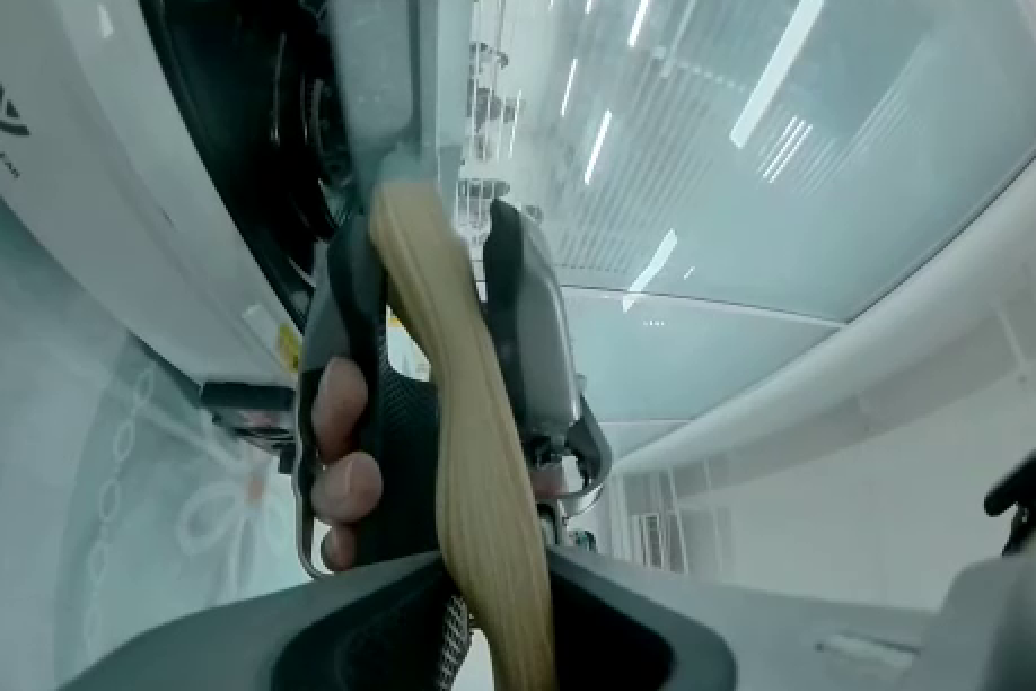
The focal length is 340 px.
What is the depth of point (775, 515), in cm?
208.8
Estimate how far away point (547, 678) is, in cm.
7.6
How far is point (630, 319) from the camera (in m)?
0.944
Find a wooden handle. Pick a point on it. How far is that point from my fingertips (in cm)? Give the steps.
Where the fingertips would meet: pixel (522, 543), depth ≈ 11.0 cm
Wooden handle: pixel (488, 534), depth ≈ 8.3 cm
Forward = object depth - fingertip depth = 8.3 - 11.0 = -2.7 cm
Right of the fingertips ≈ -1.1 cm
Down from the fingertips ≈ -1.5 cm
Straight-line distance = √(forward² + right² + down²) = √((-2.7)² + (-1.1)² + (-1.5)²) = 3.3 cm
